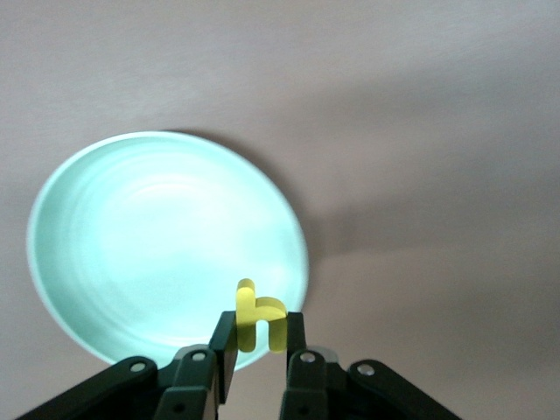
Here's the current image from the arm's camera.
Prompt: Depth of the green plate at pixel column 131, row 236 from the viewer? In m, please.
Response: Approximately 0.26 m

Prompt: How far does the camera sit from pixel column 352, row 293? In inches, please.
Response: Approximately 11 in

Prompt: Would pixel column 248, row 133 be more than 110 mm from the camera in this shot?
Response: Yes

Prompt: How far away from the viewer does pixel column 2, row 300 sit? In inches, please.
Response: Approximately 11 in

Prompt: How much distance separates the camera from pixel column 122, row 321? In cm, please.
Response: Approximately 28 cm

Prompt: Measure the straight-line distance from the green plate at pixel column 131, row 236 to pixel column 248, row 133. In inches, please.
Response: Approximately 5 in

